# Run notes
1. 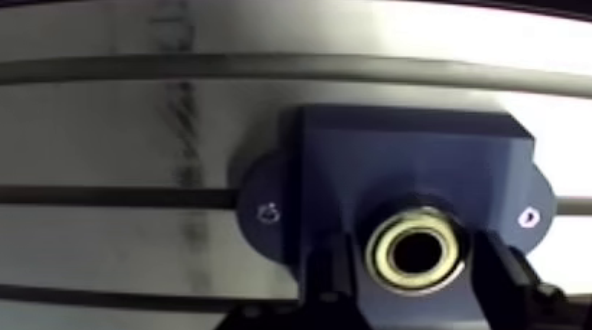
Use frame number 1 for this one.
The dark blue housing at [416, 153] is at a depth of 0.17 meters.
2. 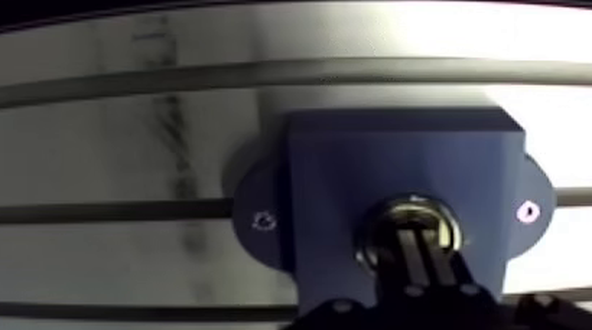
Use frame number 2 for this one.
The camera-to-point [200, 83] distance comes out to 0.19 meters.
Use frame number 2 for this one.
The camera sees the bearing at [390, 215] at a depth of 0.17 meters.
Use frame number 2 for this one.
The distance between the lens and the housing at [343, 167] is 0.17 meters.
